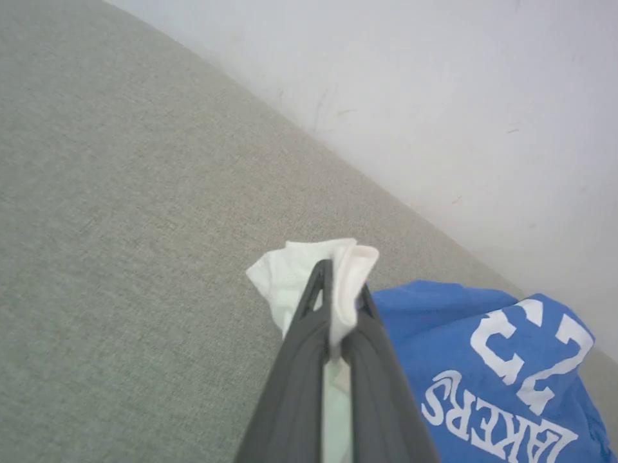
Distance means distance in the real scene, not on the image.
How far would I have to move to get from the point at 183,400 to the point at 593,141 in a straight line?
=> 52.3 centimeters
Can you estimate how far the point at 111,85 is from the point at 116,259?
=> 15.9 centimeters
The point at 593,141 is how far from the camera?
=> 37.0 centimeters
What's the range from the camera to the point at 427,101?
=> 41.8 centimeters
quick check: the point at 116,259 or the point at 430,235 closer to cam?
=> the point at 116,259
How far away from the viewer does the point at 111,85 sit?
=> 26.2 centimeters
